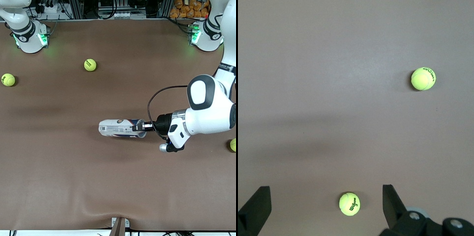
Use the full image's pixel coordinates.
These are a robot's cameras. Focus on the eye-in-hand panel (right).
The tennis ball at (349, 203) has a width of 67 mm.
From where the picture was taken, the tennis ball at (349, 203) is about 593 mm away.
